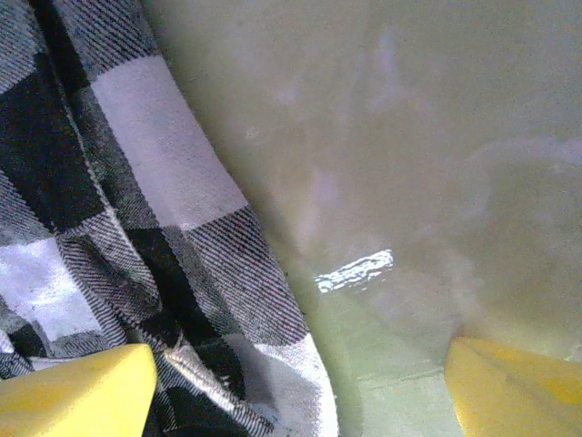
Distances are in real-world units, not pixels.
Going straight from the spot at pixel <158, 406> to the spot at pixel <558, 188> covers 13.1 centimetres.
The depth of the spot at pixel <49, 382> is 7.1 centimetres.
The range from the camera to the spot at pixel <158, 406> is 12.1 centimetres.
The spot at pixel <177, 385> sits 11.7 centimetres from the camera.
